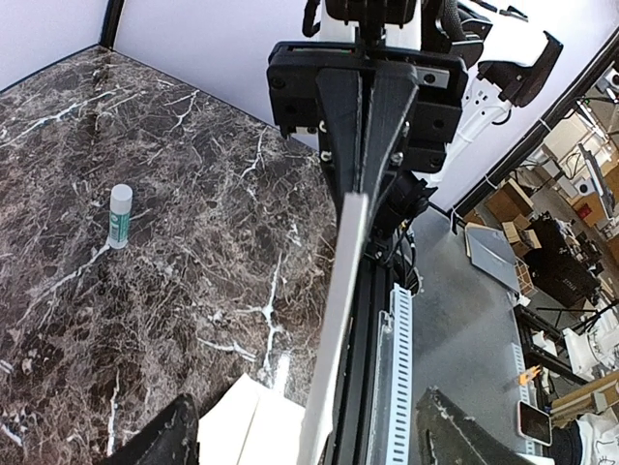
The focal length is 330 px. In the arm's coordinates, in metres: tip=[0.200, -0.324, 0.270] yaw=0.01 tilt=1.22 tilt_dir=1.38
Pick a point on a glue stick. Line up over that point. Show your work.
Glue stick: at (121, 198)
Going straight down, the gripper lands at: (183, 453)
Gap right in the image ≈ -0.123 m
Gap up in the image ≈ 0.211 m
Image right, in the arm's axes = (cos(yaw), sin(yaw)) = (cos(0.01), sin(0.01)) = (1.000, 0.010)
Image up, in the arm's axes = (-sin(yaw), cos(yaw)) = (-0.010, 1.000)
Move = gap right × image right + gap up × image up = -0.123 × (1.000, 0.010) + 0.211 × (-0.010, 1.000) = (-0.125, 0.210) m
Goal = tip + move = (0.200, -0.324) + (-0.125, 0.210) = (0.075, -0.114) m
Distance to move = √((-0.125)² + 0.210²) = 0.244 m
Lined up already (within 0.02 m)? 0.244 ≥ 0.02, so no
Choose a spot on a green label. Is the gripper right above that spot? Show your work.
Green label: at (119, 222)
Going straight down, the gripper lands at: (183, 453)
Gap right in the image ≈ -0.122 m
Gap up in the image ≈ 0.208 m
Image right, in the arm's axes = (cos(yaw), sin(yaw)) = (cos(0.01), sin(0.01)) = (1.000, 0.010)
Image up, in the arm's axes = (-sin(yaw), cos(yaw)) = (-0.010, 1.000)
Move = gap right × image right + gap up × image up = -0.122 × (1.000, 0.010) + 0.208 × (-0.010, 1.000) = (-0.124, 0.207) m
Goal = tip + move = (0.200, -0.324) + (-0.124, 0.207) = (0.076, -0.117) m
Distance to move = √((-0.124)² + 0.207²) = 0.241 m
Lined up (within 0.02 m)? 0.241 ≥ 0.02, so no
